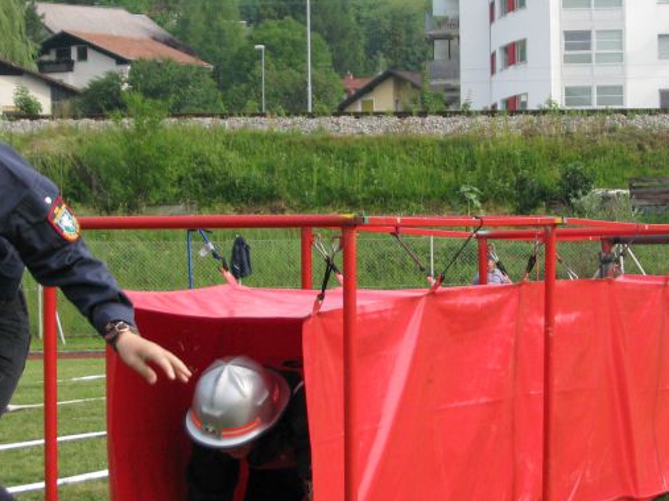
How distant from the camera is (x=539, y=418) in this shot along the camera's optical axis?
283 inches

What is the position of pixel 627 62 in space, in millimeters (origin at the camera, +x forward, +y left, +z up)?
(74159, -15132, 9713)

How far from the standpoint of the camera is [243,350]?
22.0 feet

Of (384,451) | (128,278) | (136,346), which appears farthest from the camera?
(128,278)

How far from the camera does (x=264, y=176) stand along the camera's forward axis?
54.2 meters

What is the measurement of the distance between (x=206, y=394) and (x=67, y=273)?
114 centimetres

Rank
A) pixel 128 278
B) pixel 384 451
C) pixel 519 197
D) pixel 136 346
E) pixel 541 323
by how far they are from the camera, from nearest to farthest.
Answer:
pixel 136 346 → pixel 384 451 → pixel 541 323 → pixel 128 278 → pixel 519 197

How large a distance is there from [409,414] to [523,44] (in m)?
71.7

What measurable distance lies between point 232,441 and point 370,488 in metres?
0.59

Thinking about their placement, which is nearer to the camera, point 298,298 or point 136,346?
point 136,346

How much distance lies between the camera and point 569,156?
54713 millimetres

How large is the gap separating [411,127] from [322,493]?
52.2 m

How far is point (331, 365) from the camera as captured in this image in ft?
18.5

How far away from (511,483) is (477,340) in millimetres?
841

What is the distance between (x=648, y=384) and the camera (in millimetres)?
8189

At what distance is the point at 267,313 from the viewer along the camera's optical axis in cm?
596

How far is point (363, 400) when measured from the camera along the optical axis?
579 cm

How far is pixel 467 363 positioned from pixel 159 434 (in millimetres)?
1393

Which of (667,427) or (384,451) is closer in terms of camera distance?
(384,451)

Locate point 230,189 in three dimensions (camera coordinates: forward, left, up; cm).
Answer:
(5347, 380, 225)

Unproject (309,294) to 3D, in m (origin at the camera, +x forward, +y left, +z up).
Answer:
(6.54, 0.11, -0.20)

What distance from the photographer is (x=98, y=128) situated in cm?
5795
